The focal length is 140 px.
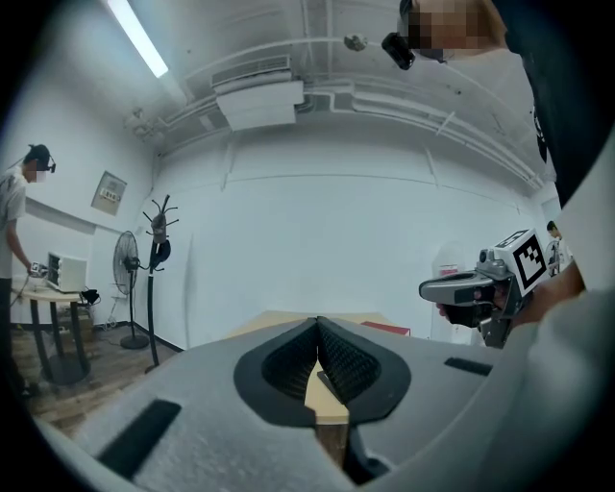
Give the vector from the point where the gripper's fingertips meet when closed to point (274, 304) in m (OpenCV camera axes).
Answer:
(-0.332, 0.478, 1.113)

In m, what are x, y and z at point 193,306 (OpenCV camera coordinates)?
(-1.264, 0.663, 1.252)

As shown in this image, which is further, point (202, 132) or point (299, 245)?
point (202, 132)

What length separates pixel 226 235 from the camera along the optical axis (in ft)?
4.556

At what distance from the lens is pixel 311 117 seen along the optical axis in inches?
66.49

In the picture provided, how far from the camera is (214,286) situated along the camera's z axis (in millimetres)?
1285

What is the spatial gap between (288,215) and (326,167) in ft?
2.260

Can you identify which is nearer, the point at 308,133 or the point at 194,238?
the point at 194,238

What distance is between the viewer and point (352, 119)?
165.1 centimetres

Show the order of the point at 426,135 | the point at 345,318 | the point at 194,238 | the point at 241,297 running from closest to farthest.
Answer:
the point at 345,318 → the point at 241,297 → the point at 194,238 → the point at 426,135

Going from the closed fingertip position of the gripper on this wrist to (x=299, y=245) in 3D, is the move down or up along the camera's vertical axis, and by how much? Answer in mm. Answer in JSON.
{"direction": "up", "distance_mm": 47}

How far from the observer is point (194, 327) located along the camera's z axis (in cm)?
120.3

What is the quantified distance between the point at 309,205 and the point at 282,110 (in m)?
1.180

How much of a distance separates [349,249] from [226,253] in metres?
1.205

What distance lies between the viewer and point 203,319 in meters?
1.218

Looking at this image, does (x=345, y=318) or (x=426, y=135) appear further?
(x=426, y=135)

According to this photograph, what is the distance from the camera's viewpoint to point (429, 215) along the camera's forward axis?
4.221ft

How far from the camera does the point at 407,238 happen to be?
125.7cm

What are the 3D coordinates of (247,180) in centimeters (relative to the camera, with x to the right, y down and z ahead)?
(-72.8, -74.8, 151.6)

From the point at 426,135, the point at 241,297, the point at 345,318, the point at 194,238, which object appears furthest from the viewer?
the point at 426,135

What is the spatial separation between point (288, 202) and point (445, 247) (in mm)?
1579

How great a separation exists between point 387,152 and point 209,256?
2380 mm

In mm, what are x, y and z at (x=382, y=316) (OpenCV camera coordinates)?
(575, 573, 1018)

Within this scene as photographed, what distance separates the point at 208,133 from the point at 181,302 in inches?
93.89

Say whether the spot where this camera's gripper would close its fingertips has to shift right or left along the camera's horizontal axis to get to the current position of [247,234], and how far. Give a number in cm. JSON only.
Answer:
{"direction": "left", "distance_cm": 63.6}

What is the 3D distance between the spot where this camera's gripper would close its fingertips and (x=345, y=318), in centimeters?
107.7

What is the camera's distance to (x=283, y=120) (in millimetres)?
1413
